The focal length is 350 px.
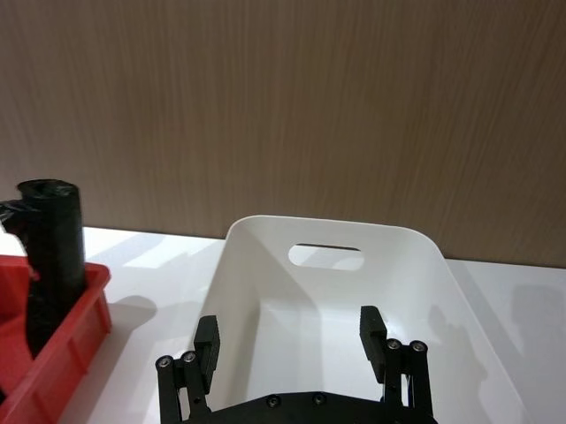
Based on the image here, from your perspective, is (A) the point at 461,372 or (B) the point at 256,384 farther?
(B) the point at 256,384

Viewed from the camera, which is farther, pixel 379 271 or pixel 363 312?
pixel 379 271

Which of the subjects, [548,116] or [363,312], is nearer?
[363,312]

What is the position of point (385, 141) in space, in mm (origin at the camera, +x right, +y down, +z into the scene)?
(126, -86, 421)

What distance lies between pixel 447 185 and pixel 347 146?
14.1 centimetres

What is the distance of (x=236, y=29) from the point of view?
370 millimetres

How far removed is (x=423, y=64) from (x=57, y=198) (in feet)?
1.228

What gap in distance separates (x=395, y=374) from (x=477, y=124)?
14.47 inches

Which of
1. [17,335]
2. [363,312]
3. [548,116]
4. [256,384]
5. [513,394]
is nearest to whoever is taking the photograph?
[363,312]

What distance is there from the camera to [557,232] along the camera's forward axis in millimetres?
470

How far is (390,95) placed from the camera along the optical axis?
39.3cm

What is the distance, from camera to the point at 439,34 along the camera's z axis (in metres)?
0.357

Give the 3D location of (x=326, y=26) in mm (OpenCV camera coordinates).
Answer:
(47, -194, 362)

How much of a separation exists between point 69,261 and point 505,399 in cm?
32.9

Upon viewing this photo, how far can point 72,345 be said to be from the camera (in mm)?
288

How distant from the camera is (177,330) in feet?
1.203

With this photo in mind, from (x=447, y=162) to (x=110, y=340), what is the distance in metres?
0.432

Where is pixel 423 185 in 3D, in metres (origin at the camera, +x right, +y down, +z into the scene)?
(0.183, -0.035, 0.448)

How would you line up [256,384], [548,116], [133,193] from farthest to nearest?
[133,193]
[548,116]
[256,384]

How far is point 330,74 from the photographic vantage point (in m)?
0.386

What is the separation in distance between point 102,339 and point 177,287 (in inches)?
3.90

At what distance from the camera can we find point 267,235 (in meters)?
0.356

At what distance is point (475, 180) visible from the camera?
0.438m
